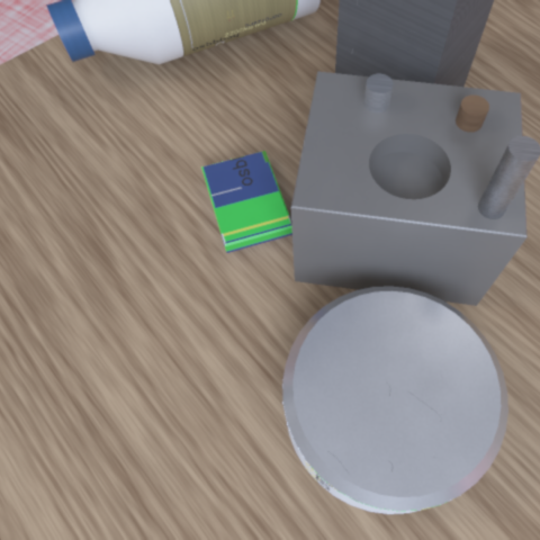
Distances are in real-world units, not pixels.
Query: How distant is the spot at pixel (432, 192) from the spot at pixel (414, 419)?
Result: about 3.5 inches
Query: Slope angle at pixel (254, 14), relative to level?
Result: about 86°
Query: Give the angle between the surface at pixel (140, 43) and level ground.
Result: about 88°
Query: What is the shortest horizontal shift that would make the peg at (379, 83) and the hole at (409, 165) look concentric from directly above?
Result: about 1.3 inches
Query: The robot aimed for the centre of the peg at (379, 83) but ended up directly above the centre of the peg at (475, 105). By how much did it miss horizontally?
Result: about 1.5 inches
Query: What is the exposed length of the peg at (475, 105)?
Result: about 0.4 inches
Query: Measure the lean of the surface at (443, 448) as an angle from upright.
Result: about 90°
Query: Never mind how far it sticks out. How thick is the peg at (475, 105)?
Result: about 0.4 inches
